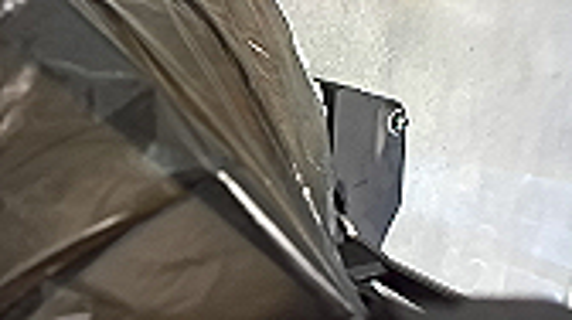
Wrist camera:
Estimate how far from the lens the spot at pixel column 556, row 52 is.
66.5 in
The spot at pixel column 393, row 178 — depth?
28.8 in
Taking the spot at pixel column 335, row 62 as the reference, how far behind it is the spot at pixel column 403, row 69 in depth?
6.0 in
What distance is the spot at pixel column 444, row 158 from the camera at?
53.1 in
